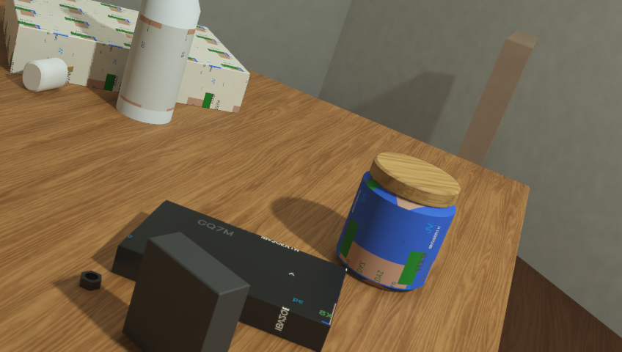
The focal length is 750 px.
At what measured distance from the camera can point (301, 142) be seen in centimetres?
91.0

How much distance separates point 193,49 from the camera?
932 mm

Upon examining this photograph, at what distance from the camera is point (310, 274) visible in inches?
21.91

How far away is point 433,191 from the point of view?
593mm

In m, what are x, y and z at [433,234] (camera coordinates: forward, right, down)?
(0.608, 0.100, 0.047)

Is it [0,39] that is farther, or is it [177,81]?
[0,39]

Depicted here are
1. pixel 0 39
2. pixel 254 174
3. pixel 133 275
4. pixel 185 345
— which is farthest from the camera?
pixel 0 39

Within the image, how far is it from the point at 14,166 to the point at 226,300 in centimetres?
29.2

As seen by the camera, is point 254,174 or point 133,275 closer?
point 133,275

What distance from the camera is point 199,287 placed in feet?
1.35

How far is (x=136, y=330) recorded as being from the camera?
0.45 m

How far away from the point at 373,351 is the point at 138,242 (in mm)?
182

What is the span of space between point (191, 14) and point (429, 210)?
339 mm

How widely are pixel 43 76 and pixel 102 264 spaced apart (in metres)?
0.32

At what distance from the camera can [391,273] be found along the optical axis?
2.011 ft

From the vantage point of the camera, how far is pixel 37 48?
80.5cm

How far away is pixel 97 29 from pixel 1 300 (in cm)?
49.3

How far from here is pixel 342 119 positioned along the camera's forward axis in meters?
1.06

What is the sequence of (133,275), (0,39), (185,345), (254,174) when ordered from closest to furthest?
(185,345), (133,275), (254,174), (0,39)

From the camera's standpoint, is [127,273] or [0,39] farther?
[0,39]

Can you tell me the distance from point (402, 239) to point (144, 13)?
1.204 ft

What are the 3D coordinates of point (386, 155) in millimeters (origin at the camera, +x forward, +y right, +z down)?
(637, 65, -17)

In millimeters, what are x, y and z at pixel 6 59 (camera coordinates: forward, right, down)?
(841, -342, -131)
